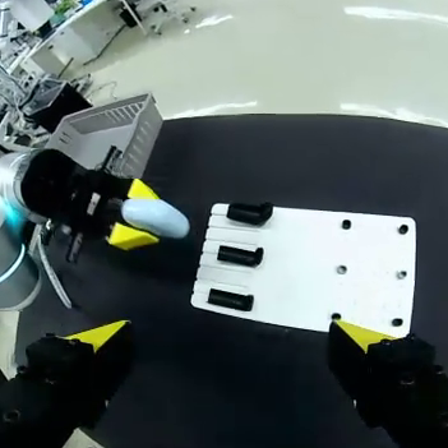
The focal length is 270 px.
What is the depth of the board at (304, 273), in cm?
35.5
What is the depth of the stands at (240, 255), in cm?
35.4
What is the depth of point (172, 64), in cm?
203.3
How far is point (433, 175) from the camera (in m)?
0.32
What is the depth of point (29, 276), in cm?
31.4
